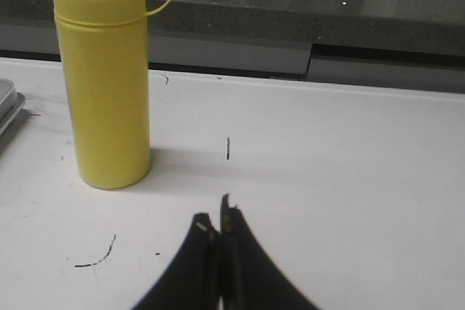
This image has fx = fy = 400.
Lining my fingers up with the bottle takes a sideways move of 78 mm left.
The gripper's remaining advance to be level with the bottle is 179 mm.
